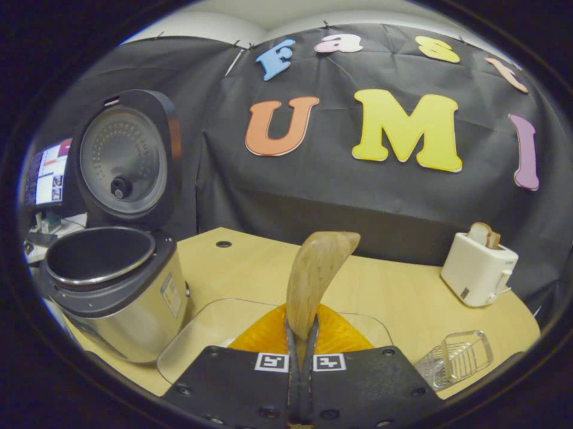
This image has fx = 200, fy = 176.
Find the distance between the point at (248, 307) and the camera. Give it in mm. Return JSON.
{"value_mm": 290}
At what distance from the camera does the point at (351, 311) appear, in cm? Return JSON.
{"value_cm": 30.3}
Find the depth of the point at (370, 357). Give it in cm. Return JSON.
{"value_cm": 5.6}
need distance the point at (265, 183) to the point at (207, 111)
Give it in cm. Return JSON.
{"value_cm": 71.7}
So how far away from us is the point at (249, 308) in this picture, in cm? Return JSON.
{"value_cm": 28.7}
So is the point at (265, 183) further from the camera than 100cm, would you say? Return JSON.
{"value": false}
